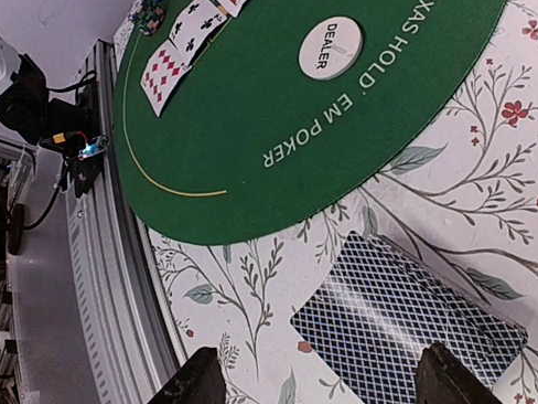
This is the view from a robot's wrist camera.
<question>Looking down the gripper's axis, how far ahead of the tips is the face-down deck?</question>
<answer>4.0 centimetres</answer>
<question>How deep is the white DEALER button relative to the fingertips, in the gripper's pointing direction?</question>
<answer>18.6 centimetres</answer>
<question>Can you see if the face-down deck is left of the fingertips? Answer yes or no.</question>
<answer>no</answer>
